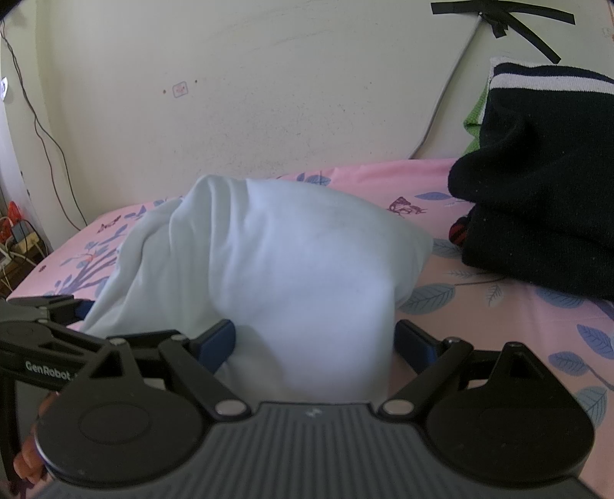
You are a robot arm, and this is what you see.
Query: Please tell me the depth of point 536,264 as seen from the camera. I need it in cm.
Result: 14.4cm.
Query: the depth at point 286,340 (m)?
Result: 0.123m.
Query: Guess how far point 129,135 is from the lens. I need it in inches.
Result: 18.8in.
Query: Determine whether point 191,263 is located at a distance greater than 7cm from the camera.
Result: Yep.
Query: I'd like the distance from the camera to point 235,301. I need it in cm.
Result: 14.2cm.
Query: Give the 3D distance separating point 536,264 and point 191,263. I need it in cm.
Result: 21.4cm.
